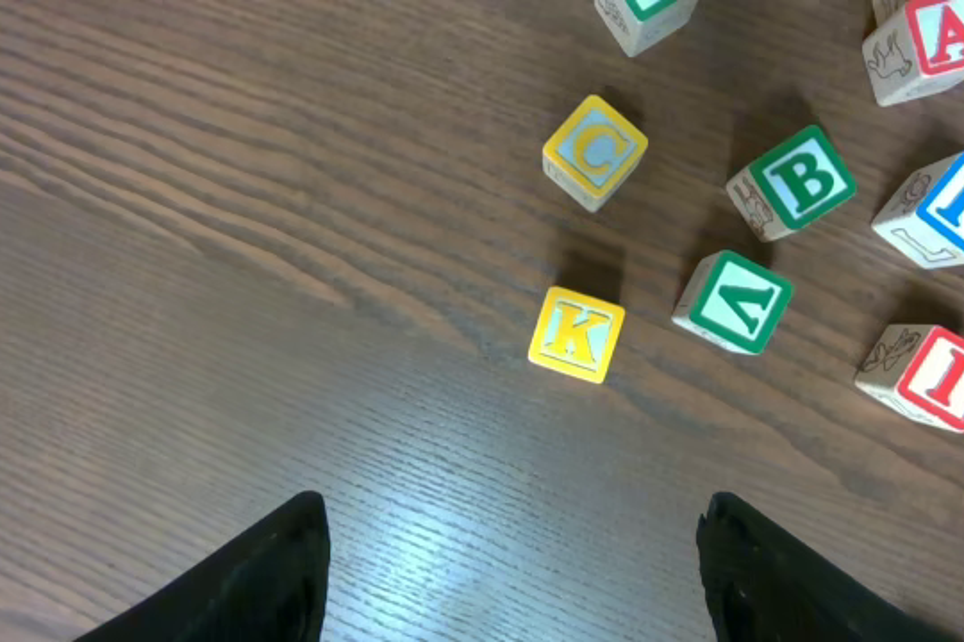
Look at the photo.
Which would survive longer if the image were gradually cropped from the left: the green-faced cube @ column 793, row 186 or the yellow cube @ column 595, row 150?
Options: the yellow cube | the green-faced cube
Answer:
the green-faced cube
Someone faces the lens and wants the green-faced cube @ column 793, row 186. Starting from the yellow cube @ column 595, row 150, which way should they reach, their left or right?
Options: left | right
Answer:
left
